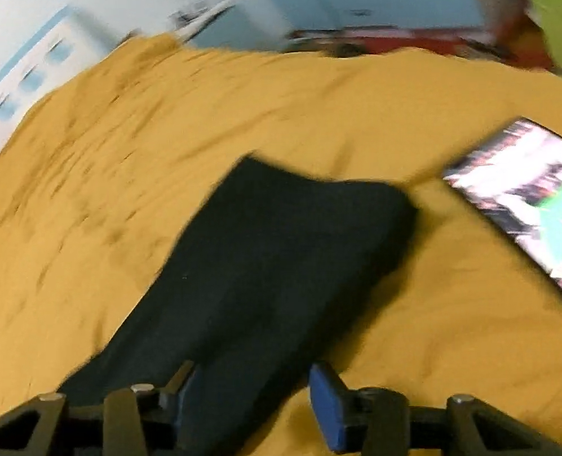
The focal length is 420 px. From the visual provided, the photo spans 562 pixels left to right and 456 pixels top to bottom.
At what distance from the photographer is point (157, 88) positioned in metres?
0.888

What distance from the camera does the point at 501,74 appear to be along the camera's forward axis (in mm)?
300

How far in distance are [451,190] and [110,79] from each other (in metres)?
1.196

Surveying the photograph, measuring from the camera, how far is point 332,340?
7.02 inches

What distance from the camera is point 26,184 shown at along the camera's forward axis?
110.6 cm

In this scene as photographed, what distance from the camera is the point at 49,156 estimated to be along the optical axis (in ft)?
3.675

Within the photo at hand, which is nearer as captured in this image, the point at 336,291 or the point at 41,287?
the point at 336,291

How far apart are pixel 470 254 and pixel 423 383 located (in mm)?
75

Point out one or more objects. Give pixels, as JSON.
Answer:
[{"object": "pants", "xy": [274, 263]}]

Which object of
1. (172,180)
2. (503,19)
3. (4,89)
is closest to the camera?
(172,180)

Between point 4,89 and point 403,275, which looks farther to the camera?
point 4,89

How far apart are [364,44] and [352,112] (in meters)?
1.476

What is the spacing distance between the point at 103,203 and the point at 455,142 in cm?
51.2

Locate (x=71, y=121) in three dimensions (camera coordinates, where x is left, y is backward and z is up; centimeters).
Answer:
(62.2, -115.4, 33.4)

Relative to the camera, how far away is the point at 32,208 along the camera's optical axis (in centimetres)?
94.2

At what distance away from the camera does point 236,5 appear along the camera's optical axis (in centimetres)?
153.0

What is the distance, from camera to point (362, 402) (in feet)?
0.311

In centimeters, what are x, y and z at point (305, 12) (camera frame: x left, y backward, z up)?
(-11.8, -177.6, 98.8)
